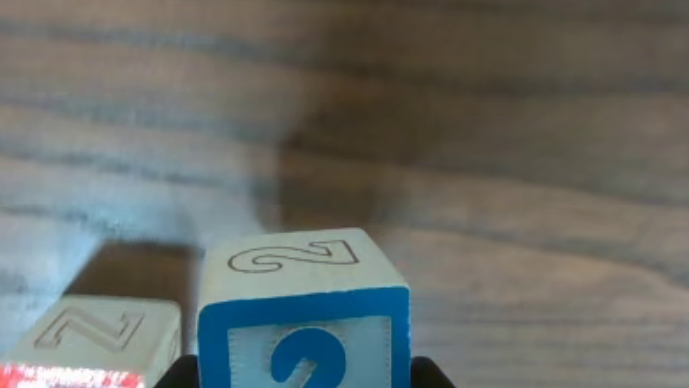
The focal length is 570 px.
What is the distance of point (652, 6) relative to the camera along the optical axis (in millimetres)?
121

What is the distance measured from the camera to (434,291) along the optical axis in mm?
137

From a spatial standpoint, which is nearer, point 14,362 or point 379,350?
point 379,350

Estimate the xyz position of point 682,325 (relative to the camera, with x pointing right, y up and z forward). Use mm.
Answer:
(80, -31, 142)

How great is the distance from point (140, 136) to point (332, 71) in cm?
4.5

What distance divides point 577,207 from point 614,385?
0.048m

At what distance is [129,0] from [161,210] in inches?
1.82

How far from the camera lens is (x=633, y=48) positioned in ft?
0.406

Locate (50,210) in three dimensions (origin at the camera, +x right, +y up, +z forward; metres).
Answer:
(-0.068, -0.004, 0.127)

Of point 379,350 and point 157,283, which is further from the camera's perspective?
point 157,283

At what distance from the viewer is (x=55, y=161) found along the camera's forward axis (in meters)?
0.124

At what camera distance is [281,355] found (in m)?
0.078

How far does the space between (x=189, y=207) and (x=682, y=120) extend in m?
0.110

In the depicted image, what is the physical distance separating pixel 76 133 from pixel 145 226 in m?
0.026

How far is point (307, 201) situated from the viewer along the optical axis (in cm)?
12.9

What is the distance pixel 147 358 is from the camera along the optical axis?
0.111 meters

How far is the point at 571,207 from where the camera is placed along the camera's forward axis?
133 millimetres

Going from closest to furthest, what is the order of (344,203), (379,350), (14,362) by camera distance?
(379,350) → (14,362) → (344,203)

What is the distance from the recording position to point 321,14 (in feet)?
0.389

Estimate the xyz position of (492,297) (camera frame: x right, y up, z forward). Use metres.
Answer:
(0.034, -0.024, 0.138)

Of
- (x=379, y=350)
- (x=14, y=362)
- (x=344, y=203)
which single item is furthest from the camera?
(x=344, y=203)

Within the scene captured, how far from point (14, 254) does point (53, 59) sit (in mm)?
48
